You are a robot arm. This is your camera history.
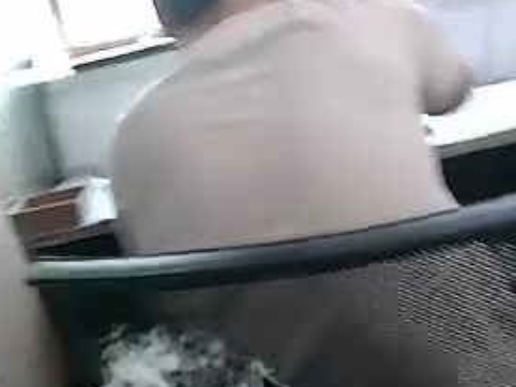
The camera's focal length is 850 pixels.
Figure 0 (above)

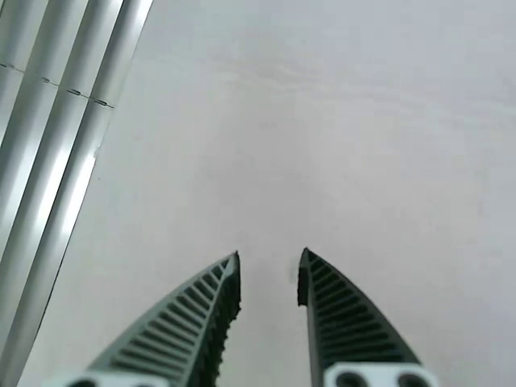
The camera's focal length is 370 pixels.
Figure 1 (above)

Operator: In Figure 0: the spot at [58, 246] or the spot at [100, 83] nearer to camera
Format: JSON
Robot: {"estimate": "spot at [58, 246]"}
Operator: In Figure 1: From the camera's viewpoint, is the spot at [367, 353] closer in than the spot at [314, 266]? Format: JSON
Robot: {"estimate": true}
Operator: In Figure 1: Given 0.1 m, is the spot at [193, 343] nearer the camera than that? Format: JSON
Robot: {"estimate": true}
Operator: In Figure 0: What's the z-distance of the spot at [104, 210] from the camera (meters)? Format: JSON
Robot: {"estimate_m": 1.60}
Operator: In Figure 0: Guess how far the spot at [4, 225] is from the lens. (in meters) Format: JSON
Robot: {"estimate_m": 1.47}
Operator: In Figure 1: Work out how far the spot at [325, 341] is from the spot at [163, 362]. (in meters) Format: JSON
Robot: {"estimate_m": 0.04}
